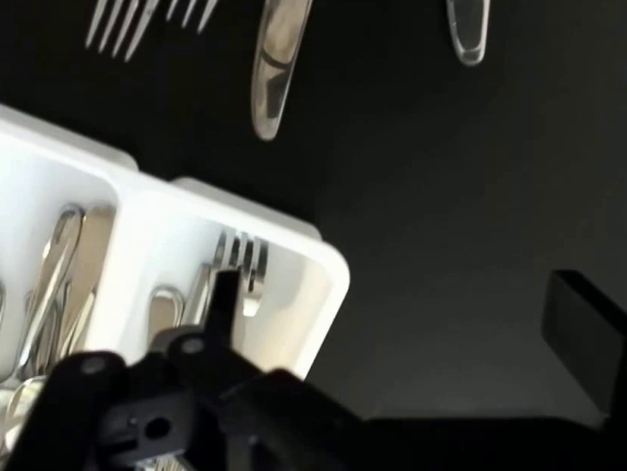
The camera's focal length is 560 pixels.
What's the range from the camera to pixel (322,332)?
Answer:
About 24.5 cm.
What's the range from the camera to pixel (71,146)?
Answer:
About 21.8 cm.
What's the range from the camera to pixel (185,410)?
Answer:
About 11.3 cm.
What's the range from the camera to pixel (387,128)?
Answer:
About 25.0 cm.
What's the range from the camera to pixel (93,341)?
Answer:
About 30.2 cm.
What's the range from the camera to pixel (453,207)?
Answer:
About 26.5 cm.
